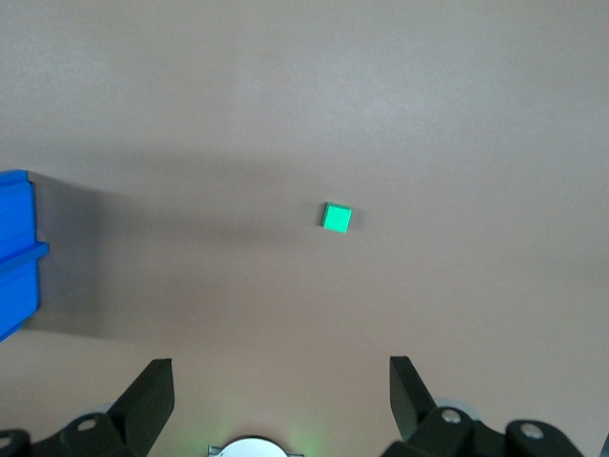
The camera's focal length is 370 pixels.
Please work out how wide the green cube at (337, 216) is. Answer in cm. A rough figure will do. 4
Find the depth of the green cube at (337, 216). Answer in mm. 559
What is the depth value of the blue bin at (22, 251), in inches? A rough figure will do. 22
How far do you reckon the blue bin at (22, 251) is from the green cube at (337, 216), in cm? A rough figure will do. 49
